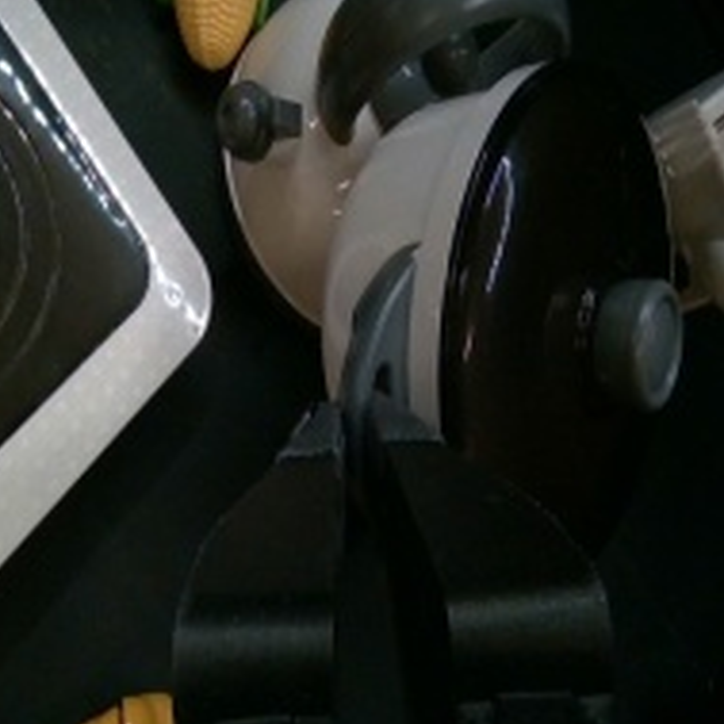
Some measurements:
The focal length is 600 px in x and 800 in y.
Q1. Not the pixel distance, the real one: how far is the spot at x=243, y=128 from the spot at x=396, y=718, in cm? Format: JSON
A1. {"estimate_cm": 18.8}

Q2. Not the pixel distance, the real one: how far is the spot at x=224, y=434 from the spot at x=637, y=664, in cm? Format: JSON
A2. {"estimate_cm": 24.4}

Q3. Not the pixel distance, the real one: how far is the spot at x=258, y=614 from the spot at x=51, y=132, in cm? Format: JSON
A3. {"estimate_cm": 17.0}

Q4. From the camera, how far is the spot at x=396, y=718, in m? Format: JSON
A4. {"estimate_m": 0.255}

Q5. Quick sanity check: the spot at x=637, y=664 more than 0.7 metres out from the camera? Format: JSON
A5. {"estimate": false}

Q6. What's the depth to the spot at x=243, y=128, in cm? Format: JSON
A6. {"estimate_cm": 19.4}

